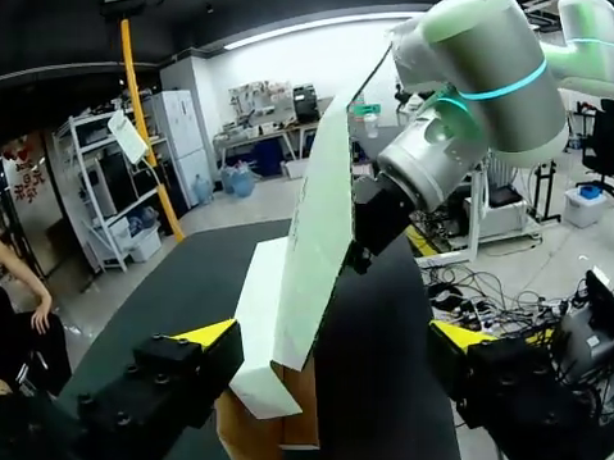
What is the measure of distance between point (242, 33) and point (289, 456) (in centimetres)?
523.7

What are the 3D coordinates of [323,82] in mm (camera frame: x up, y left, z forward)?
(2573, -238, 4225)

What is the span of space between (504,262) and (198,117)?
4880 mm

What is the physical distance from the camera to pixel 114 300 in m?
2.047

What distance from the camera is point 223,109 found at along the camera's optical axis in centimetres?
474.9

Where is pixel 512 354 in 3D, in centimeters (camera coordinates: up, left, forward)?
(-4.0, -6.3, 6.0)

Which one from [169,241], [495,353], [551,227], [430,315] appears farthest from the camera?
[169,241]

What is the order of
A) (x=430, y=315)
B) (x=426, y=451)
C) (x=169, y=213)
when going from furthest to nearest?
(x=169, y=213)
(x=430, y=315)
(x=426, y=451)

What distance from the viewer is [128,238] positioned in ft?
8.817

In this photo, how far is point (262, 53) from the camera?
4190mm

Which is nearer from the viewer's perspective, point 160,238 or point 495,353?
point 495,353

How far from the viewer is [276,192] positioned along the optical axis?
371.7 cm

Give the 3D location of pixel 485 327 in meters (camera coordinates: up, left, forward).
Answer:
(-0.467, -0.823, 1.009)

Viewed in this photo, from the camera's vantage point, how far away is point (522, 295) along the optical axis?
43.80 inches

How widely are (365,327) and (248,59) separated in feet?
17.336

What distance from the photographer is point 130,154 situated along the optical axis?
2.903ft

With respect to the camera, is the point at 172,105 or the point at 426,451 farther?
the point at 172,105

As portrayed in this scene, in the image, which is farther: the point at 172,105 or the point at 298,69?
the point at 298,69

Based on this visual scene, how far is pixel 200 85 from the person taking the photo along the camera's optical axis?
418.1cm

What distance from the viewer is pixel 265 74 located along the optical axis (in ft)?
14.301

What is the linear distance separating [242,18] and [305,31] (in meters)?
1.159

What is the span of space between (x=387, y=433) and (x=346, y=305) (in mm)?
224

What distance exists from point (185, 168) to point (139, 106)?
3.274 m
